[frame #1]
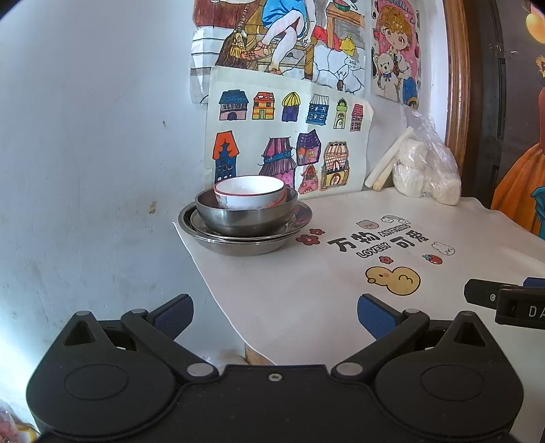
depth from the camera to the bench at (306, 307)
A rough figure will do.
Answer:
223 millimetres.
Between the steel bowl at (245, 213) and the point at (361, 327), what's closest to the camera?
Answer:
The point at (361, 327).
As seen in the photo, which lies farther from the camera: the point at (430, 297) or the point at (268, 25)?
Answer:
The point at (268, 25).
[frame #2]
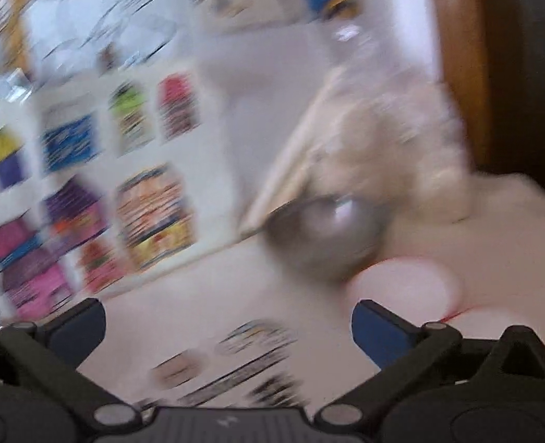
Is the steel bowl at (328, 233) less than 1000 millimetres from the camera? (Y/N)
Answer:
Y.
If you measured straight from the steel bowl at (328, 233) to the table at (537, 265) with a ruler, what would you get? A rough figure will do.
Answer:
218 millimetres.
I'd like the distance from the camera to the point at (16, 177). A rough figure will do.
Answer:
296 millimetres.
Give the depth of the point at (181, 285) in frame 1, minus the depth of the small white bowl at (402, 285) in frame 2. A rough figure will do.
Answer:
129 millimetres.
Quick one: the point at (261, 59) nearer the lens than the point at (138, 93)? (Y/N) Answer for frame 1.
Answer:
N.
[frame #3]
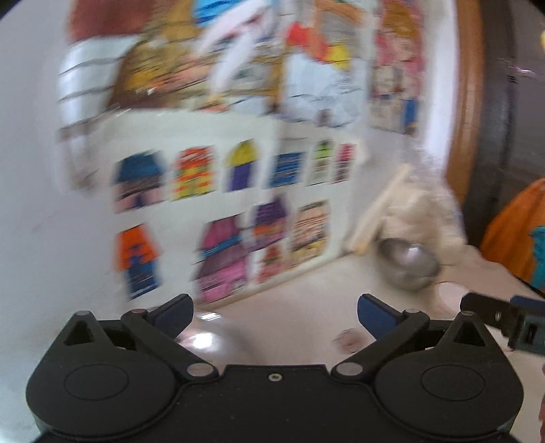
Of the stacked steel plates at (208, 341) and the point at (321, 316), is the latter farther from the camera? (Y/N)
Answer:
Y.
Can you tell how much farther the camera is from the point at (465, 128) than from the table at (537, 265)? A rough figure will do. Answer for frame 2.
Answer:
215 millimetres.
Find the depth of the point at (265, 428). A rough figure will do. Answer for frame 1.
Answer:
41 millimetres.
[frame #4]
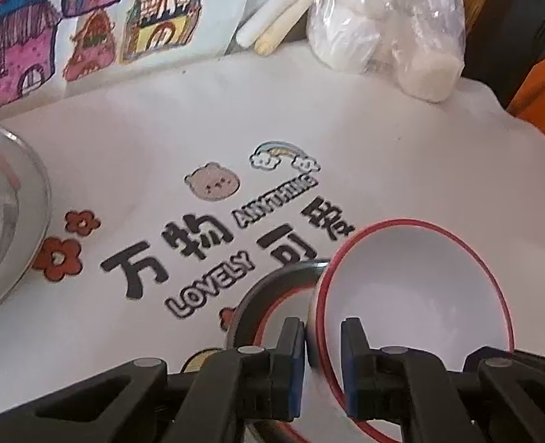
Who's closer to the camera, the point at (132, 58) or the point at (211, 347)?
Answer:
The point at (211, 347).
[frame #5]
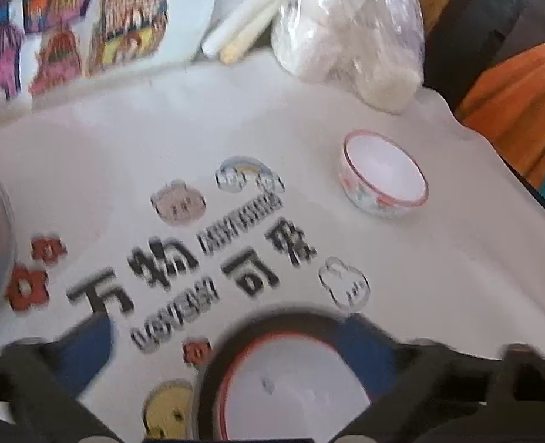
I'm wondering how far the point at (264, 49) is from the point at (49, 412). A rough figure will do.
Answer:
509 millimetres.
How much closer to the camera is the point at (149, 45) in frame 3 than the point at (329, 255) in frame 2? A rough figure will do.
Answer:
177 millimetres.
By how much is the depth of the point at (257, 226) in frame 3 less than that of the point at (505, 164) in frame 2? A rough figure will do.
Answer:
255 millimetres.
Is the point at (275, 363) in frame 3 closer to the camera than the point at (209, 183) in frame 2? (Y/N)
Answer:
Y.
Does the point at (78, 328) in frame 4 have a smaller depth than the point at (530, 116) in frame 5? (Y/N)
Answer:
Y.
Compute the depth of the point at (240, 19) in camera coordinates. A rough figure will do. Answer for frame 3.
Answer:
183 millimetres.
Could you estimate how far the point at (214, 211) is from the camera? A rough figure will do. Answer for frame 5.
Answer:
318 millimetres.
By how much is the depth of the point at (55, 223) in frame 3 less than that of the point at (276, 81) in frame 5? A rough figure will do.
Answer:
315 millimetres.
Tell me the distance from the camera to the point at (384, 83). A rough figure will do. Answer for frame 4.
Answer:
549 millimetres.
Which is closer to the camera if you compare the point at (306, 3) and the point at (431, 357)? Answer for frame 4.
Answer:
The point at (431, 357).
